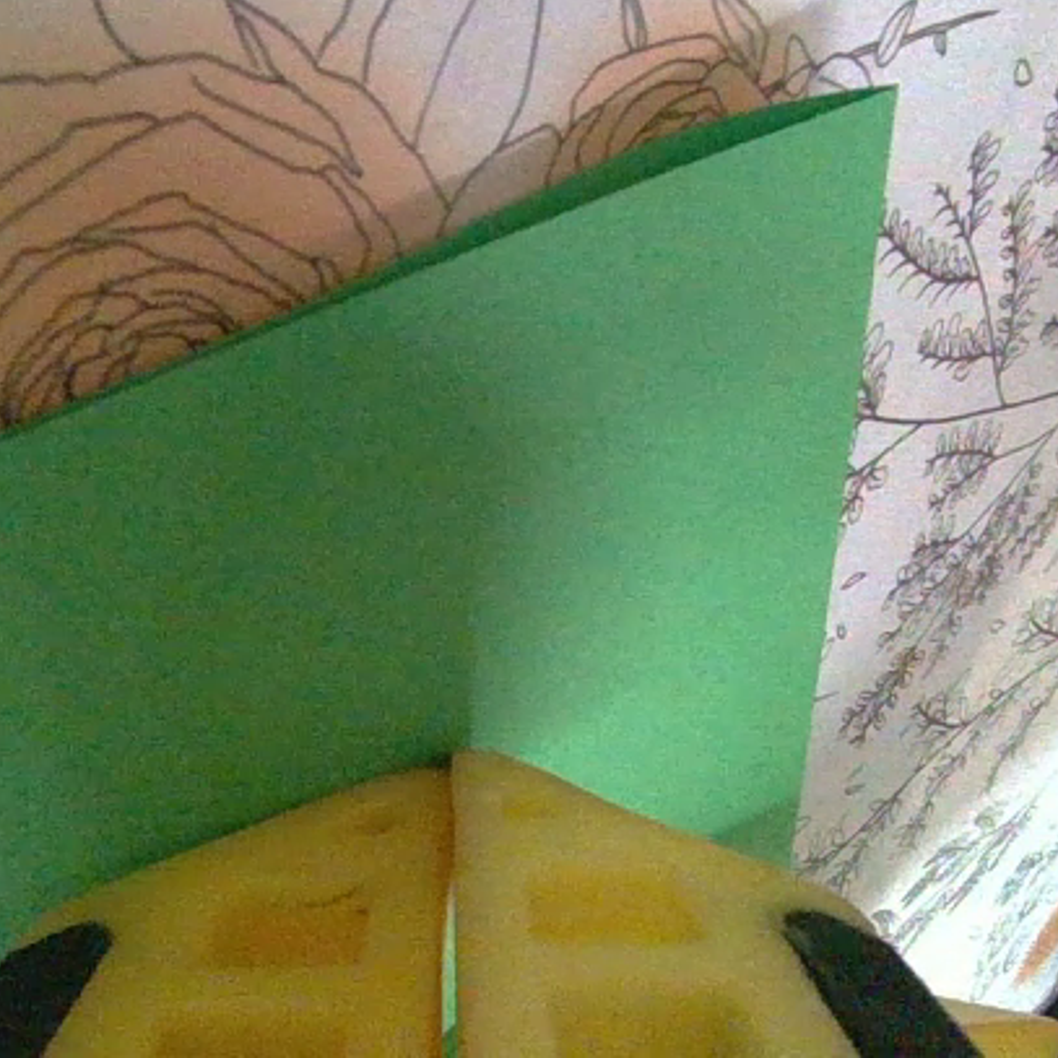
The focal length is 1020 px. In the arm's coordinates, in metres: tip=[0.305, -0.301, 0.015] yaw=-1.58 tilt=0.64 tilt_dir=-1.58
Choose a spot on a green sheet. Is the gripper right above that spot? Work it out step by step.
Green sheet: pixel (367, 541)
Spot straight below the gripper: (444, 806)
Gap right in the picture ~ -0.008 m
Gap up in the picture ~ 0.034 m
Picture right, in the arm's axes = (cos(yaw), sin(yaw)) = (cos(-1.58), sin(-1.58)) = (-0.009, -1.000)
Picture up, in the arm's axes = (-sin(yaw), cos(yaw)) = (1.000, -0.009)
Move = gap right * picture right + gap up * picture up = -0.008 * (-0.009, -1.000) + 0.034 * (1.000, -0.009) = (0.034, 0.008) m
Goal = tip + move = (0.305, -0.301) + (0.034, 0.008) = (0.339, -0.293) m
Distance to move = sqrt(0.034**2 + 0.008**2) = 0.035 m
Lined up (within 0.02 m)? 0.035 >= 0.02, so no
